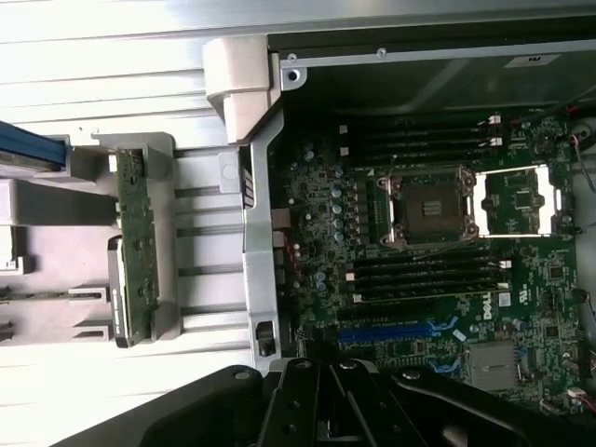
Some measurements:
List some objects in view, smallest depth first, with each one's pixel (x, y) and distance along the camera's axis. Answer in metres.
- blue plastic part: [29, 151]; 0.281 m
- green circuit board card: [134, 270]; 0.301 m
- blue plastic part: [446, 369]; 0.351 m
- open metal computer case: [414, 194]; 0.352 m
- blue plastic part: [429, 329]; 0.353 m
- green computer motherboard: [444, 243]; 0.353 m

